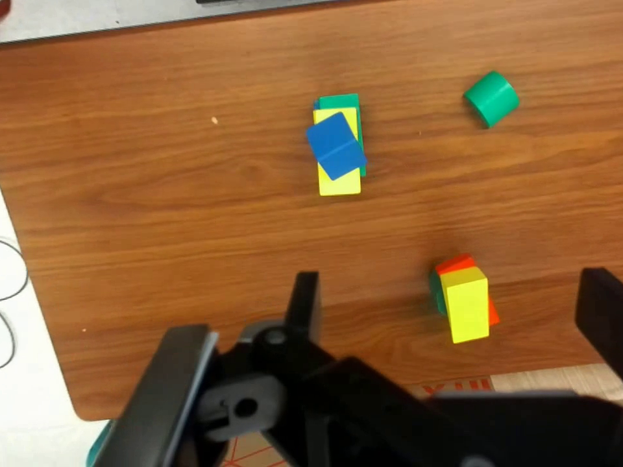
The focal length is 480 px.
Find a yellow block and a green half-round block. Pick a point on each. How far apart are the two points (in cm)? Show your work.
Yellow block: pixel (464, 283), depth ≈ 35.8 cm
Green half-round block: pixel (492, 99), depth ≈ 38.4 cm
Offset across the image ≈ 14.8 cm
Depth offset = 38.4 - 35.8 = 2.6 cm
Distance = √(offset across the image² + depth offset²) = √(14.8² + 2.6²) = 15.0 cm
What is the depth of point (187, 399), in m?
0.091
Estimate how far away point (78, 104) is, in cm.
38.5
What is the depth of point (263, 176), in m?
0.409
